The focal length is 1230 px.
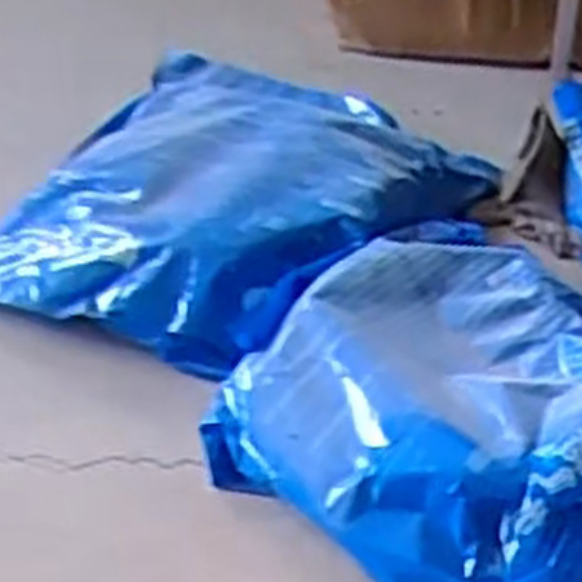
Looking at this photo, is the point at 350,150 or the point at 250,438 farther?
the point at 350,150

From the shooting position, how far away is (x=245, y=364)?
2.227 ft

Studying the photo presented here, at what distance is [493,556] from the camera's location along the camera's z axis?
0.575 metres

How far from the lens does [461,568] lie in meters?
0.575

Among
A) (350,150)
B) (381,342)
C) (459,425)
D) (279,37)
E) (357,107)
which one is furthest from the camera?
(279,37)

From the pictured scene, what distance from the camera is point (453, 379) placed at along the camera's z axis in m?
0.658

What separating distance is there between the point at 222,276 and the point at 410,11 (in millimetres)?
380

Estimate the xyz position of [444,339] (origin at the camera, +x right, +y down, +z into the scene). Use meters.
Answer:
(0.086, 0.027, 0.690)

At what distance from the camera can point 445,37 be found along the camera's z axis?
1.037 meters

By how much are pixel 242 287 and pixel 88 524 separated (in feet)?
0.581

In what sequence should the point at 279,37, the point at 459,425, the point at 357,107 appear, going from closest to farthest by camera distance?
the point at 459,425 < the point at 357,107 < the point at 279,37

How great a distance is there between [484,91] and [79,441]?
1.666ft

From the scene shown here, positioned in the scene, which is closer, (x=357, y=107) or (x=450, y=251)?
(x=450, y=251)

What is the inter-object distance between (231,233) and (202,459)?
146 mm

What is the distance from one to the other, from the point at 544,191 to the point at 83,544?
406mm

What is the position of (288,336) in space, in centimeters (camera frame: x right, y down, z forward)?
(-0.1, 2.5, 67.4)

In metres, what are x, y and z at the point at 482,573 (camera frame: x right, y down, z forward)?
(0.090, 0.133, 0.575)

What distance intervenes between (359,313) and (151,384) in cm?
13.0

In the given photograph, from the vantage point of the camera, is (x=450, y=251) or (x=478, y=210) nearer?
(x=450, y=251)

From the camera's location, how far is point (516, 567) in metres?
0.571

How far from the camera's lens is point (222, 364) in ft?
2.326

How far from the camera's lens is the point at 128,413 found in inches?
27.54

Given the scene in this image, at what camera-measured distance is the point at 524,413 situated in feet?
2.052
